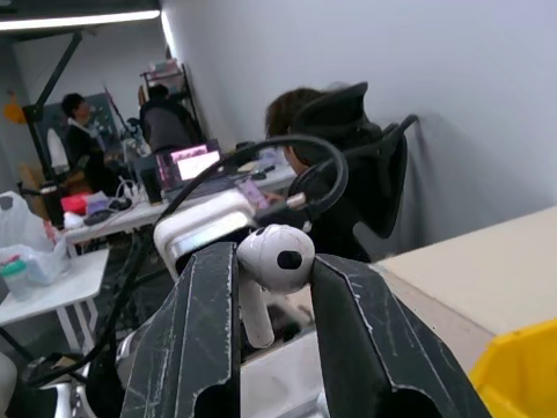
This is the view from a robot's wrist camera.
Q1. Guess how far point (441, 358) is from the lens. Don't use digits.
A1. Seven centimetres.

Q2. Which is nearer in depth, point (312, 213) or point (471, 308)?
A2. Point (312, 213).

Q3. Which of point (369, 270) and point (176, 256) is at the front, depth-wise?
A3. Point (369, 270).

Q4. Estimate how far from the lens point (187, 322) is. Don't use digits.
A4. Seven centimetres.

